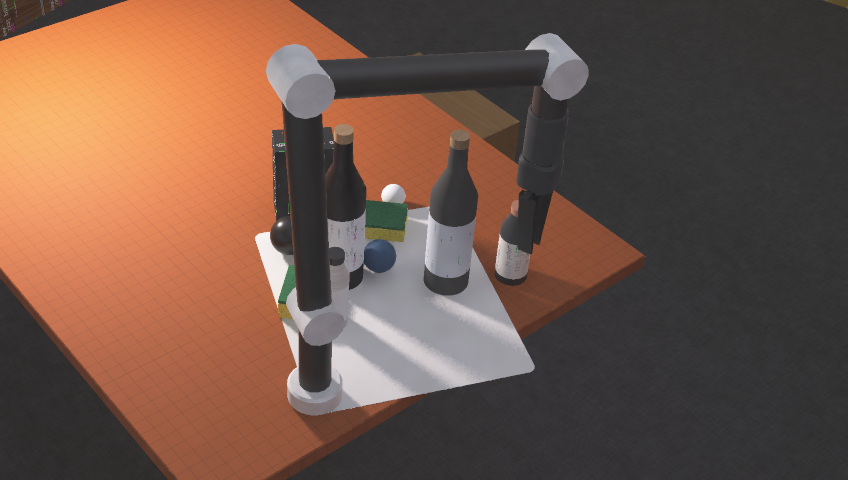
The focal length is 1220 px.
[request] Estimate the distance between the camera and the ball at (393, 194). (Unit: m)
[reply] 2.16 metres
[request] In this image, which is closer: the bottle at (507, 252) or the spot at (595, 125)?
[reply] the bottle at (507, 252)
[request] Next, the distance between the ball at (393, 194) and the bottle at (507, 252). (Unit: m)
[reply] 0.26 metres
